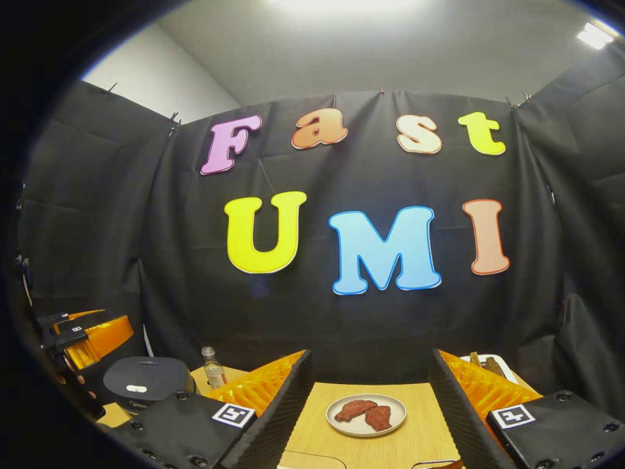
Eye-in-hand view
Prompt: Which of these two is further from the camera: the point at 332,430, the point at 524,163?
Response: The point at 524,163

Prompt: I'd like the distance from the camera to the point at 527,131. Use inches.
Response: 26.9 inches

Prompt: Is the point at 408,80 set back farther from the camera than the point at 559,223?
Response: Yes

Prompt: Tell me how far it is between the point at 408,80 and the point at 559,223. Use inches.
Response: 70.3 inches

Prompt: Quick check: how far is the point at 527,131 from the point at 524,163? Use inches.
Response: 8.7 inches

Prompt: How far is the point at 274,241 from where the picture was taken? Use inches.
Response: 32.8 inches

